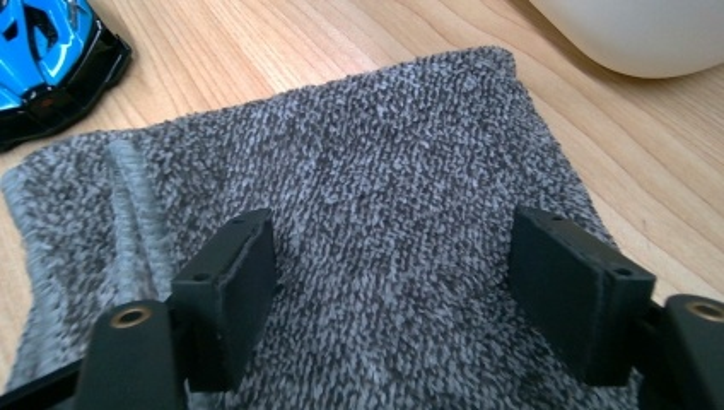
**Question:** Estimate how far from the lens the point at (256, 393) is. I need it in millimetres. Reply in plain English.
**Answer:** The point at (256, 393) appears at a camera distance of 87 mm.

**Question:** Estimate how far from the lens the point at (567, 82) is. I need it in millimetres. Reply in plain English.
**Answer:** The point at (567, 82) appears at a camera distance of 163 mm.

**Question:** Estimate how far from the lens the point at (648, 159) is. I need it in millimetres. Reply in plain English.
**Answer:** The point at (648, 159) appears at a camera distance of 146 mm.

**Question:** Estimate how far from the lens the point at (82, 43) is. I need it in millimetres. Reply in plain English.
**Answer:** The point at (82, 43) appears at a camera distance of 170 mm.

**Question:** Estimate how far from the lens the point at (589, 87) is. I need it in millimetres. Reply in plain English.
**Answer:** The point at (589, 87) appears at a camera distance of 161 mm.

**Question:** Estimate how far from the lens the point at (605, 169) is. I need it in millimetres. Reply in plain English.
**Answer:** The point at (605, 169) appears at a camera distance of 145 mm.

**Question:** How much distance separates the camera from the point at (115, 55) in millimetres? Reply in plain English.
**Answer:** In this image, the depth of the point at (115, 55) is roughly 177 mm.

